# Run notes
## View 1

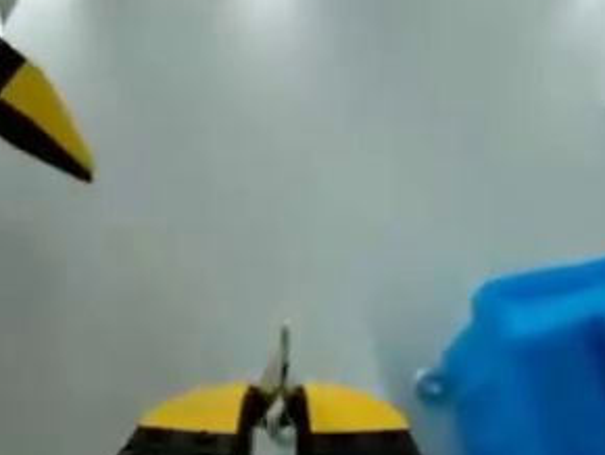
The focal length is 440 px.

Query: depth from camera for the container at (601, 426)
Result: 0.172 m
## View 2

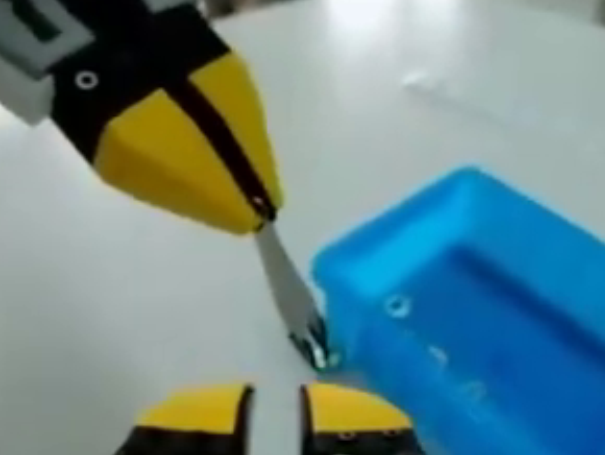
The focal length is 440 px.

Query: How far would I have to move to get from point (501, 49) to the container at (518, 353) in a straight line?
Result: 0.518 m
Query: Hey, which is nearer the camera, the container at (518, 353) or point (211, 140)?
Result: point (211, 140)
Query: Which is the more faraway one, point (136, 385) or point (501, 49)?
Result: point (501, 49)
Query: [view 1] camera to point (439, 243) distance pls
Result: 0.237 m
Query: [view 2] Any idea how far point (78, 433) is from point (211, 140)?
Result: 0.172 m
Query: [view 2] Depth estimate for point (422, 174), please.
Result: 0.345 m
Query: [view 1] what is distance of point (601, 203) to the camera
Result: 0.270 m
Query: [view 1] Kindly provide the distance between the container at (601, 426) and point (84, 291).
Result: 0.269 m
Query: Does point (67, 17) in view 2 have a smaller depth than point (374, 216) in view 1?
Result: yes
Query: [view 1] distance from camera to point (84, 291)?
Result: 0.197 m
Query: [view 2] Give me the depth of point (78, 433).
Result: 0.190 m
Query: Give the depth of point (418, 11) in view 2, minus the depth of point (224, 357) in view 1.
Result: 0.546 m
